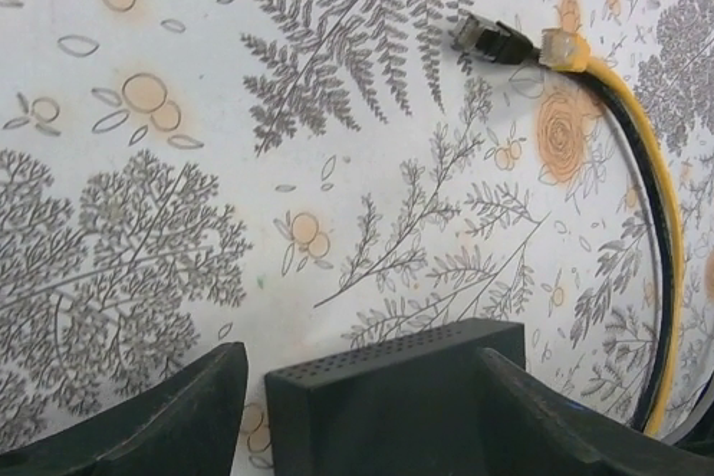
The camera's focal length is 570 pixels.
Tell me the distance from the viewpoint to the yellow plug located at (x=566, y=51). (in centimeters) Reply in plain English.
The yellow plug located at (x=566, y=51) lies at roughly 25.3 cm from the camera.
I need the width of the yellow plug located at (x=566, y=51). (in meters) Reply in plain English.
A gripper closing on the yellow plug located at (x=566, y=51) needs an opening of about 0.018 m.
